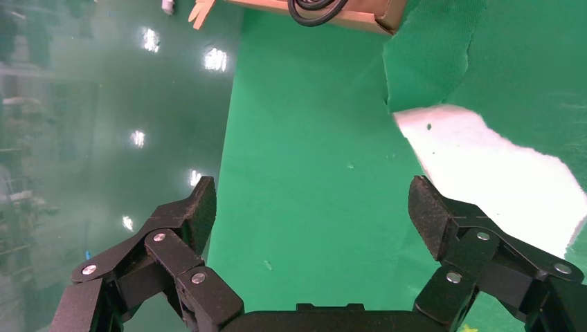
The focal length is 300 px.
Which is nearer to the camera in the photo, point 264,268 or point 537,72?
point 537,72

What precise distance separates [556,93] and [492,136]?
49 millimetres

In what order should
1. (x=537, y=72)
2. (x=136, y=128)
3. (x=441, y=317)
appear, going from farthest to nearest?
1. (x=136, y=128)
2. (x=537, y=72)
3. (x=441, y=317)

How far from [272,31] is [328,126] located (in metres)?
0.126

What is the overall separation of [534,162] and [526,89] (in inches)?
2.25

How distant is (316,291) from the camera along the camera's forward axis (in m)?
0.369

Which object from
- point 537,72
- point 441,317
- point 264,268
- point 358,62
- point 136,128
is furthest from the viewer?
point 136,128

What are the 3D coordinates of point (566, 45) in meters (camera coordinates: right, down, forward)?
(0.193, -0.088, 0.212)

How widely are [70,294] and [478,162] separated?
278mm

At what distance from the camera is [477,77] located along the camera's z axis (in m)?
0.243

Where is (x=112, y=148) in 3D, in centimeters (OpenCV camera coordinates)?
(-36.0, -4.2, 59.3)

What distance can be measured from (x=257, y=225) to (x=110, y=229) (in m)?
0.452

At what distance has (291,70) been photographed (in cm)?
33.3

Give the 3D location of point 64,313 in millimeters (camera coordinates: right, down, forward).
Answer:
(-58, 37, 76)

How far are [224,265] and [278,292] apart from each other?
0.099 m

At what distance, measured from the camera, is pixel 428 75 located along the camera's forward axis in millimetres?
260

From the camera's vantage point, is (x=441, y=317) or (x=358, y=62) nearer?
(x=441, y=317)

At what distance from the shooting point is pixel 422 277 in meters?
0.296

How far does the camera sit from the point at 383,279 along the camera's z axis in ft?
1.047

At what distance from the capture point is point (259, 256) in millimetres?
410

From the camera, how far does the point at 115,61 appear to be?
0.532 m

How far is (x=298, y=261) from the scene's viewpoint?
375 millimetres
